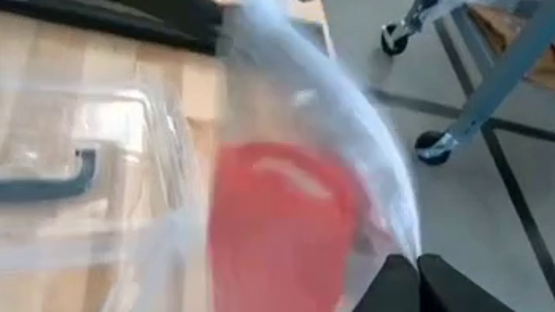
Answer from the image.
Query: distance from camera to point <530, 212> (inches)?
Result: Roughly 69.5 in.
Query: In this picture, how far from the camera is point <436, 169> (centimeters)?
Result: Roughly 175.7 cm.
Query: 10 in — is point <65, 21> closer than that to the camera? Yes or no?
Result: No.
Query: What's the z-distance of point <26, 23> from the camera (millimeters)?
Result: Roughly 527 mm.
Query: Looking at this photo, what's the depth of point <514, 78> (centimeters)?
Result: Roughly 143.9 cm.
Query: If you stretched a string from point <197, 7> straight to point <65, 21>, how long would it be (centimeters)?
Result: Roughly 42.7 cm.
